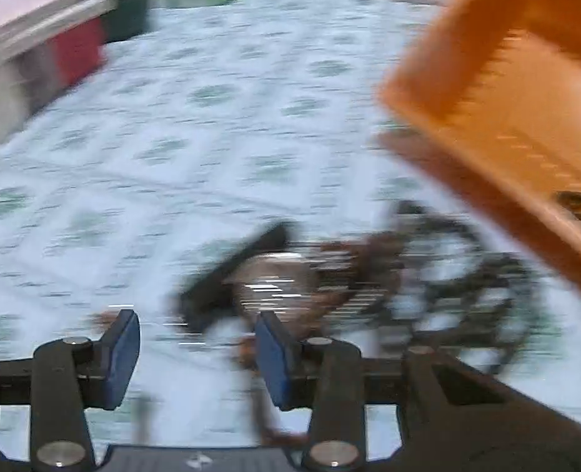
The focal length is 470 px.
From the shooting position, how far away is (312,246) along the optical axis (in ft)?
0.835

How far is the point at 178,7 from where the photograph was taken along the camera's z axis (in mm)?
646

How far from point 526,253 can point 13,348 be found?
282 millimetres

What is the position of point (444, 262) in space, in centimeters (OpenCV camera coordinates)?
(8.5, 1.5, 24.7)

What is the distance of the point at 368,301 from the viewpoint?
0.206 meters

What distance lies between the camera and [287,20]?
1.841 feet

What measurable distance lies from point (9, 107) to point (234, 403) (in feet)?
1.105

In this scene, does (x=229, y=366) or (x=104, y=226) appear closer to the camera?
(x=229, y=366)

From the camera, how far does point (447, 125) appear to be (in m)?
0.351

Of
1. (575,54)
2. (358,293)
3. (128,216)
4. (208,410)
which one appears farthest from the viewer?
(575,54)

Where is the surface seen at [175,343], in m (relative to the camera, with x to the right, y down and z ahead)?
(-0.051, 0.049, 0.203)

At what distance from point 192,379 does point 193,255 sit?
7.9cm

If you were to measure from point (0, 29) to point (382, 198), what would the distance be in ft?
1.098

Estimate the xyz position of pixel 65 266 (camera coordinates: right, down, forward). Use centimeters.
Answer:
(-12.3, 1.8, 23.6)

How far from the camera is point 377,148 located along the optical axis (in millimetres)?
334

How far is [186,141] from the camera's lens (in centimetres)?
33.7

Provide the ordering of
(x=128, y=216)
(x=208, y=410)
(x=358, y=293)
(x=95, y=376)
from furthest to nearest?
(x=128, y=216)
(x=358, y=293)
(x=208, y=410)
(x=95, y=376)

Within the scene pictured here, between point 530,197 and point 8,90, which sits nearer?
point 530,197

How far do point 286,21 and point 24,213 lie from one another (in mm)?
425

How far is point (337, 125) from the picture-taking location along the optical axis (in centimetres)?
35.8

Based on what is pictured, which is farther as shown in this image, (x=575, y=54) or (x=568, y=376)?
(x=575, y=54)

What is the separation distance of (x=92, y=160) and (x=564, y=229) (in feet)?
1.045

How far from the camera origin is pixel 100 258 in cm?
24.3
